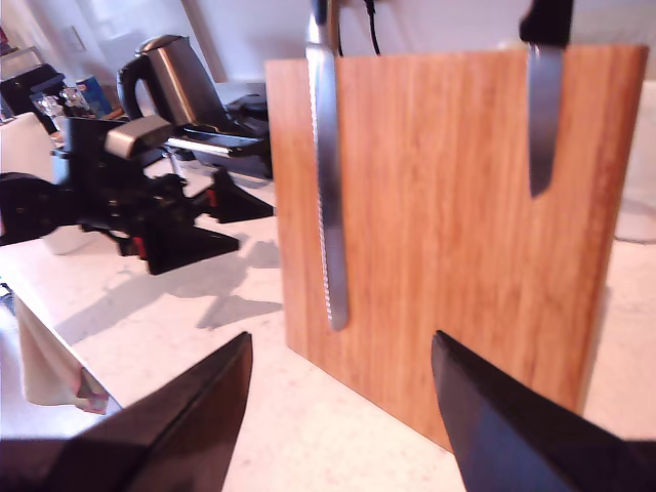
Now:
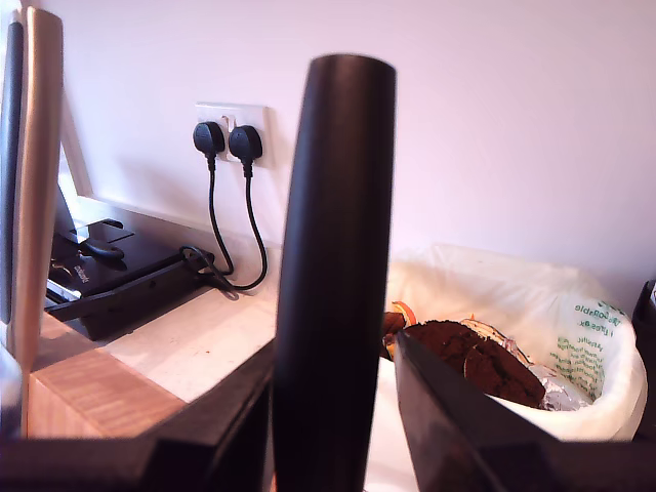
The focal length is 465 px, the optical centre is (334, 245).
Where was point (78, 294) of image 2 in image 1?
[254, 139]
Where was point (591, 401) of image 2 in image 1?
out of view
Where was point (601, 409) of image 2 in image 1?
out of view
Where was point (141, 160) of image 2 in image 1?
[269, 32]
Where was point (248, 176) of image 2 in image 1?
[372, 15]
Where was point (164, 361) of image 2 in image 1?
hidden
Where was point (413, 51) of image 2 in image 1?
out of view
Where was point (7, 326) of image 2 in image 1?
[321, 28]
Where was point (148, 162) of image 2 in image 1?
[275, 32]
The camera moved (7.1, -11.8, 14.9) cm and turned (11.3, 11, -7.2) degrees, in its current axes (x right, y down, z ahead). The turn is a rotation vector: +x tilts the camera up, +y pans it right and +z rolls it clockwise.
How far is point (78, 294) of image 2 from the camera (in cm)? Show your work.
In image 1: (254, 139)
Lens distortion: small
Corrected for the turn = (254, 139) rotated by (-11.3, -11, 7.2) degrees = (170, 215)
Shift in x = 170 - 78 = 92 px
Pixels from centre = 170 - 334 = -164 px
Depth = (focal length · move right - pixels from centre · move ahead) / shift = (465 · 7.1 - (-164) · 14.9) / 92 = (3301.5 - (-2443.6)) / 92 = 5745.1 / 92 = 62.4 cm
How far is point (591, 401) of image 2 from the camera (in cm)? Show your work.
In image 1: out of view, so can't triangulate
Depth by eye ≈ 38.1 cm
